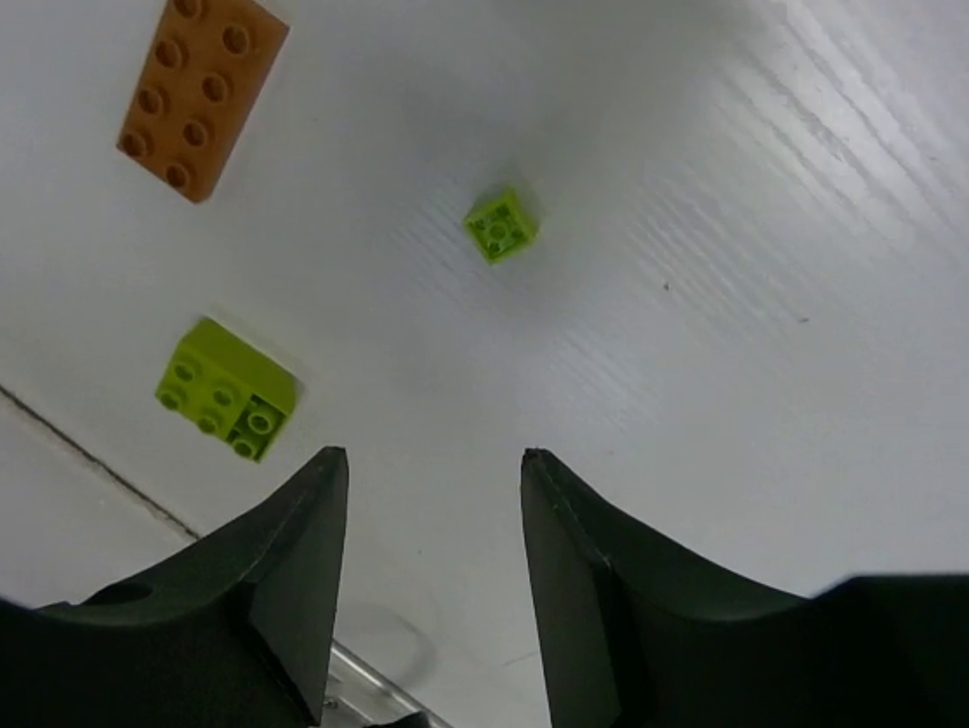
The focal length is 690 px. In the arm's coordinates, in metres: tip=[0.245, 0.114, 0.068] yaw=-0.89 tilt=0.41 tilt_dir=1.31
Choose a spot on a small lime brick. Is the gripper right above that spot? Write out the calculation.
Small lime brick: pixel (500, 225)
Spot straight below the gripper: (500, 299)
Offset right in the image ≈ 0.001 m
Offset up in the image ≈ 0.029 m
Image right, in the arm's axes = (cos(yaw), sin(yaw)) = (cos(-0.89), sin(-0.89)) = (0.629, -0.777)
Image up, in the arm's axes = (-sin(yaw), cos(yaw)) = (0.777, 0.629)
Move = offset right × image right + offset up × image up = 0.001 × (0.629, -0.777) + 0.029 × (0.777, 0.629) = (0.023, 0.017) m
Target = tip + move = (0.245, 0.114) + (0.023, 0.017) = (0.268, 0.131) m
Distance to move = √(0.023² + 0.017²) = 0.029 m
Lined up (within 0.02 m)? 0.029 ≥ 0.02, so no
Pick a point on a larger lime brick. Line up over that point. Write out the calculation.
Larger lime brick: pixel (226, 390)
Spot straight below the gripper: (500, 299)
Offset right in the image ≈ -0.092 m
Offset up in the image ≈ -0.036 m
Image right, in the arm's axes = (cos(yaw), sin(yaw)) = (cos(-0.89), sin(-0.89)) = (0.629, -0.777)
Image up, in the arm's axes = (-sin(yaw), cos(yaw)) = (0.777, 0.629)
Move = offset right × image right + offset up × image up = -0.092 × (0.629, -0.777) + (-0.036) × (0.777, 0.629) = (-0.086, 0.049) m
Target = tip + move = (0.245, 0.114) + (-0.086, 0.049) = (0.159, 0.163) m
Distance to move = √((-0.086)² + 0.049²) = 0.099 m
Lined up already (within 0.02 m)? 0.099 ≥ 0.02, so no
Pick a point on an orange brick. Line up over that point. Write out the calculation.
Orange brick: pixel (202, 79)
Spot straight below the gripper: (500, 299)
Offset right in the image ≈ -0.087 m
Offset up in the image ≈ 0.066 m
Image right, in the arm's axes = (cos(yaw), sin(yaw)) = (cos(-0.89), sin(-0.89)) = (0.629, -0.777)
Image up, in the arm's axes = (-sin(yaw), cos(yaw)) = (0.777, 0.629)
Move = offset right × image right + offset up × image up = -0.087 × (0.629, -0.777) + 0.066 × (0.777, 0.629) = (-0.003, 0.109) m
Target = tip + move = (0.245, 0.114) + (-0.003, 0.109) = (0.242, 0.223) m
Distance to move = √((-0.003)² + 0.109²) = 0.109 m
Lined up already (within 0.02 m)? 0.109 ≥ 0.02, so no
